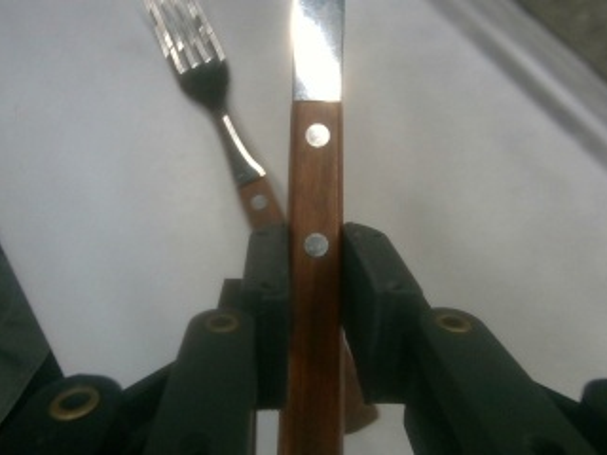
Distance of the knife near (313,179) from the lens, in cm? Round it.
9 cm
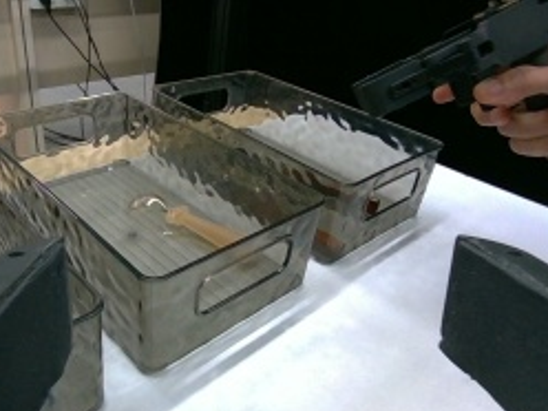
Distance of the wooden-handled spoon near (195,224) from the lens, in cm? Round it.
41 cm
